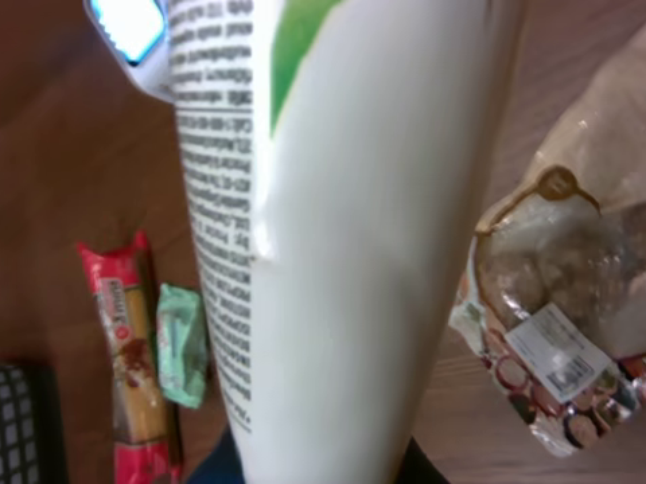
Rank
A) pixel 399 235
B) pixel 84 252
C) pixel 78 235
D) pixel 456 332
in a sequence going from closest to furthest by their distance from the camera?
pixel 399 235
pixel 456 332
pixel 84 252
pixel 78 235

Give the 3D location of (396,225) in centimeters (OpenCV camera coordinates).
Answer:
(1.0, -0.2, 5.8)

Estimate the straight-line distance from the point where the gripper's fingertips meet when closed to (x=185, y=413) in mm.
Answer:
482

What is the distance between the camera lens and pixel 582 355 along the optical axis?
260 mm

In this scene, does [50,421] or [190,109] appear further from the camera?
[50,421]

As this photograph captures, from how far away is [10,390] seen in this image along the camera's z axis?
2.125ft

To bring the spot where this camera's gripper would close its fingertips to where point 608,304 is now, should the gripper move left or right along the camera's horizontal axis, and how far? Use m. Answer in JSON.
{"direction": "right", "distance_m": 0.167}

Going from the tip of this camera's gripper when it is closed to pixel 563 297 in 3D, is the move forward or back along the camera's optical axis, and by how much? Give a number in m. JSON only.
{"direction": "forward", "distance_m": 0.171}

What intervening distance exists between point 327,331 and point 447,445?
0.329 m

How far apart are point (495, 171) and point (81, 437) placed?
705 millimetres

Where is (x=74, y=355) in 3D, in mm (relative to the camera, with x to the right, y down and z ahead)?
(-381, 175, 660)

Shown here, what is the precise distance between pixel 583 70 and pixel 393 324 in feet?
0.940

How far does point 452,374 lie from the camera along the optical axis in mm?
331

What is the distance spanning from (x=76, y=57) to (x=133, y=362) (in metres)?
0.439

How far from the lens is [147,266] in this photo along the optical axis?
52.8cm

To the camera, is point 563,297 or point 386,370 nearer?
point 386,370

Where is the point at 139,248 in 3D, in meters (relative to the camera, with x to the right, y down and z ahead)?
(-0.225, 0.007, 0.530)

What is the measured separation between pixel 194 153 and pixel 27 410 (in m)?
0.792

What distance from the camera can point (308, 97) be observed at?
0.054m

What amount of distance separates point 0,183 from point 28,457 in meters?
0.479

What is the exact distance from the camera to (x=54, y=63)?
64.5 cm

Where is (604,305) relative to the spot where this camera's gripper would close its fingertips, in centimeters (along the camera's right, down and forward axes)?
(16.5, 0.3, 15.9)

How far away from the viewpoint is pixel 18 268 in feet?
2.491

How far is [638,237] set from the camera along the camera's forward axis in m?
0.250

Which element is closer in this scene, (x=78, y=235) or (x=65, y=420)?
(x=78, y=235)

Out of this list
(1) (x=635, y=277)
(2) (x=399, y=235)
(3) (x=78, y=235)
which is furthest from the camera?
(3) (x=78, y=235)

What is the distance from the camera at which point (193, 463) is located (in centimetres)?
51.3
